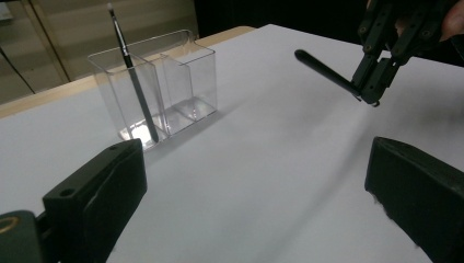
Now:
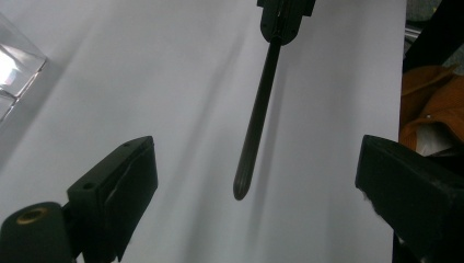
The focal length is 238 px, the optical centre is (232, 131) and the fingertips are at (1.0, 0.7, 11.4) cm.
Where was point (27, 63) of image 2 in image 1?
[208, 109]
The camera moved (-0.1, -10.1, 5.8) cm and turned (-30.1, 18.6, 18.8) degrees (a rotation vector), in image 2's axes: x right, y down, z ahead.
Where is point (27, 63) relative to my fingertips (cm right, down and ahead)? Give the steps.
In image 1: (208, 109)
Lens distortion: small
With the camera's turn undone = (208, 109) rotated by (30.1, -18.6, -18.8) degrees = (75, -19)
Parallax in y = -19 - 63 = -82 px
Pixels from centre = -19 - 131 = -150 px
Depth = (focal length * move down - pixels from centre * move ahead) / parallax = (238 * (-10.1) - (-150) * 5.8) / (-82) = (-2403.8 - (-870)) / (-82) = -1533.8 / (-82) = 18.7 cm
Right of the camera = (x - centre x) * depth / focal length = (27 - 232) * 18.7 / 238 = -16.1 cm
Down from the camera = (y - centre y) * depth / focal length = (63 - 131) * 18.7 / 238 = -5.3 cm
From the fingertips = (right, down, depth) - fingertips = (-16.1, -5.3, 18.7) - (1.0, 0.7, 11.4) = (-17.1, -6.0, 7.3) cm
Between the fingers? no
